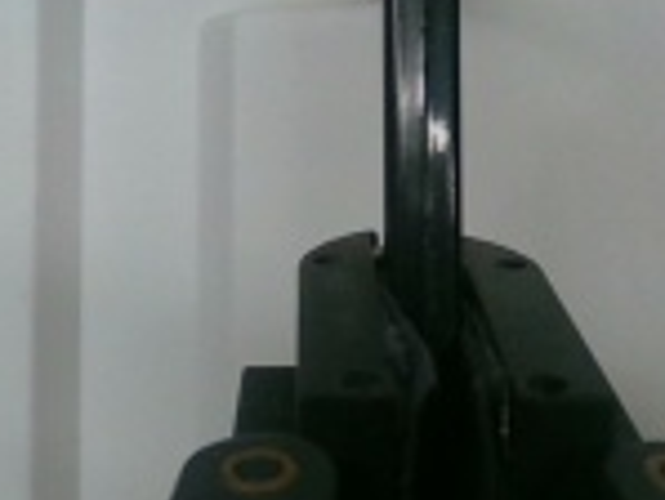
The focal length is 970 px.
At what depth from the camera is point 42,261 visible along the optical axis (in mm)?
172

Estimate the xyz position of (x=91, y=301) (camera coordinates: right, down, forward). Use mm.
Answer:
(-43, 9, 174)

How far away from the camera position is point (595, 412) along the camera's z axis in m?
0.075

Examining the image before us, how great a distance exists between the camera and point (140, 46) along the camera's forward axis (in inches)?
6.84

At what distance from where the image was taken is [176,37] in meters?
0.172

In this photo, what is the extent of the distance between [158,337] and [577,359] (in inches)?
4.02

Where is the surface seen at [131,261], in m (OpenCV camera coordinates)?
(-0.036, 0.002, 0.172)

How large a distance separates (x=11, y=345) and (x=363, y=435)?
0.111 meters

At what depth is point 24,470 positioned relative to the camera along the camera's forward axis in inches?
6.68

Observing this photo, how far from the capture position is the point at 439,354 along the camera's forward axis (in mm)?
91

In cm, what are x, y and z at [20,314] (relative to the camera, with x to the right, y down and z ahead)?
(-5.5, 1.2, 17.2)

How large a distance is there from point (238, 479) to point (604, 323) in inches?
3.26

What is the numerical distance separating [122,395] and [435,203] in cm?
9.6

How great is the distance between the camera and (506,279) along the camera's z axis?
3.81 inches

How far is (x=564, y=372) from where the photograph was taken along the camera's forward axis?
7.9 cm

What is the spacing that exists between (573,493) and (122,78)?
0.407ft

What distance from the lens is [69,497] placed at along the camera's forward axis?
0.563 ft

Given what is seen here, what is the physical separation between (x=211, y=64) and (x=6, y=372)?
0.215 feet
